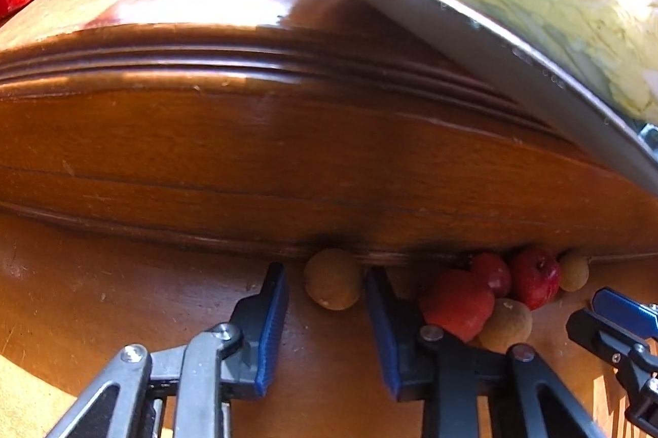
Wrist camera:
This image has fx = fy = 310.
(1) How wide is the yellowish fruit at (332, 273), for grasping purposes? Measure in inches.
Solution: Something like 0.9 inches.
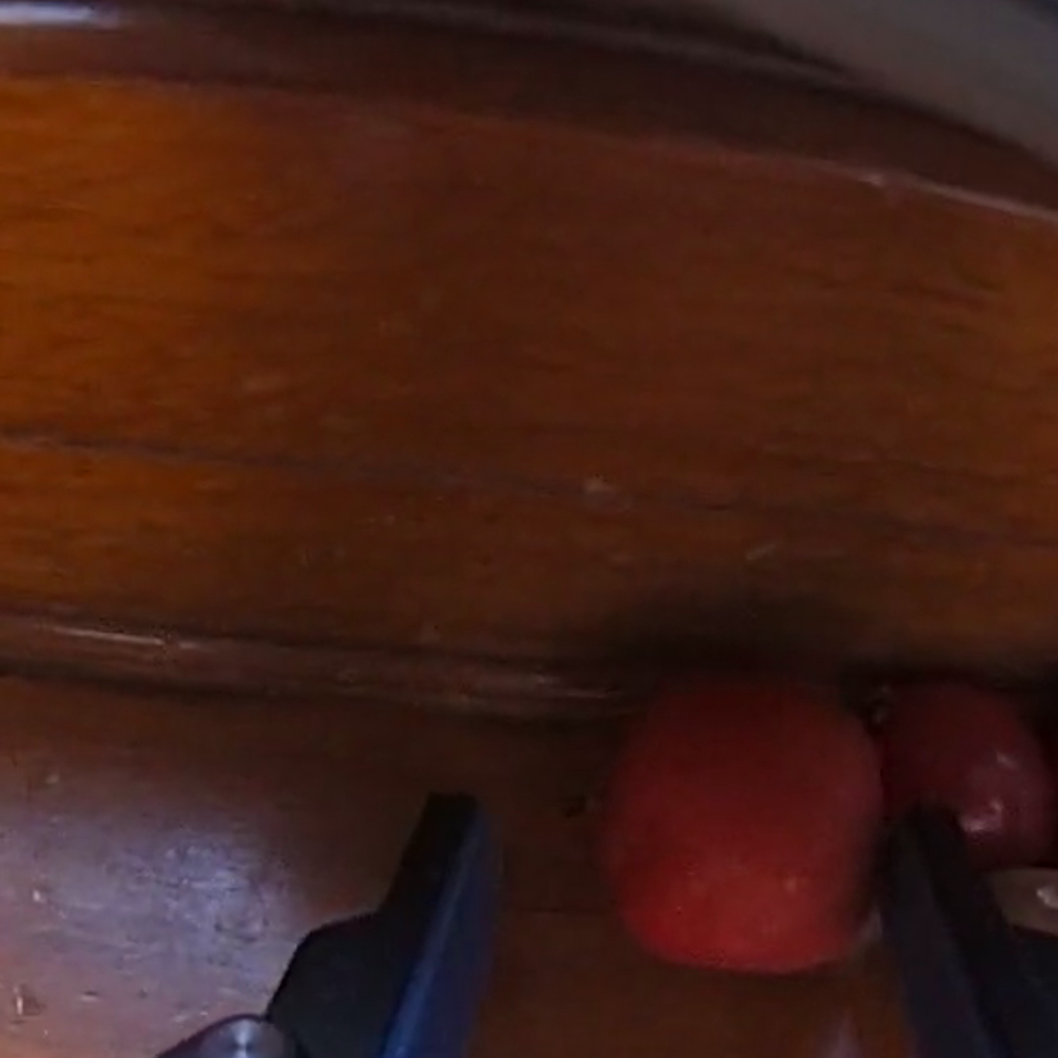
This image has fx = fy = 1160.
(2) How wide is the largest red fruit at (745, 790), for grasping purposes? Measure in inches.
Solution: Something like 1.1 inches.
